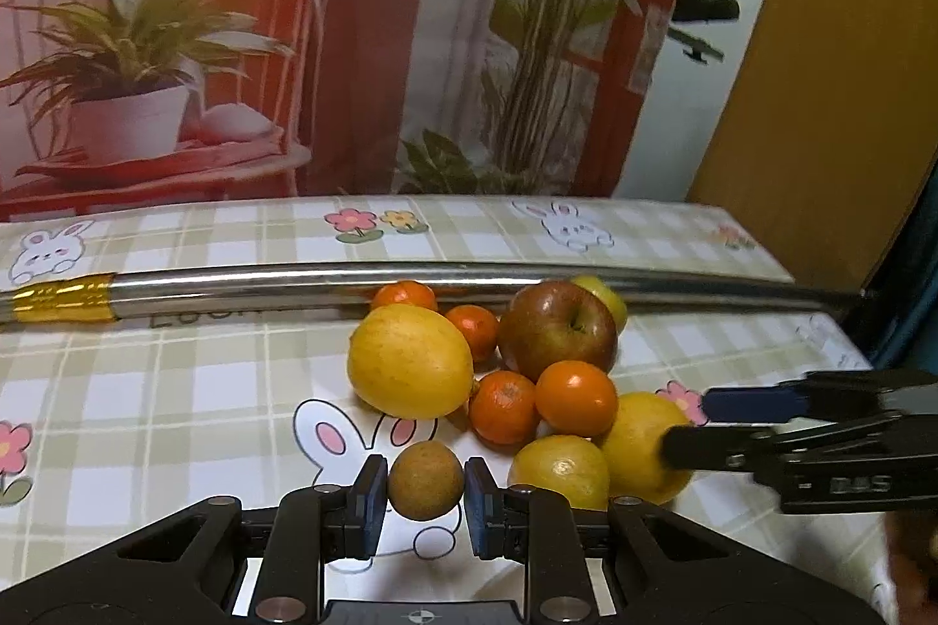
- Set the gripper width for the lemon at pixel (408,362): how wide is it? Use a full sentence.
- The real-world width of the lemon at pixel (408,362) is close to 6.0 cm.
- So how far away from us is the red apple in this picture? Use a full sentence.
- The distance between the lens and the red apple is 23.7 cm.
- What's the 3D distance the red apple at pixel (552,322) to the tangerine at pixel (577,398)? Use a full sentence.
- The estimated distance from the tangerine at pixel (577,398) to the red apple at pixel (552,322) is 4.6 cm.
